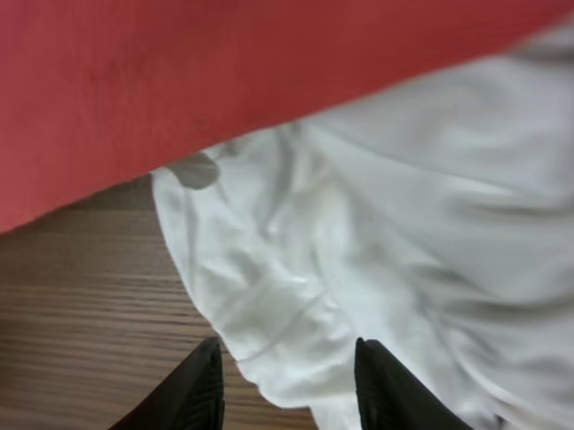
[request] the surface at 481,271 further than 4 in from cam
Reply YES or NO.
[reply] YES
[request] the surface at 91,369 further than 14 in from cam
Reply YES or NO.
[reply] NO
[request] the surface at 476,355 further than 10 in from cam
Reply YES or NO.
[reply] NO
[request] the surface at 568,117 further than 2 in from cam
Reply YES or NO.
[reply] YES
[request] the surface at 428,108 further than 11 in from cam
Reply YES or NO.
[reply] NO
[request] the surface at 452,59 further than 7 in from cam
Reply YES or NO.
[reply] NO
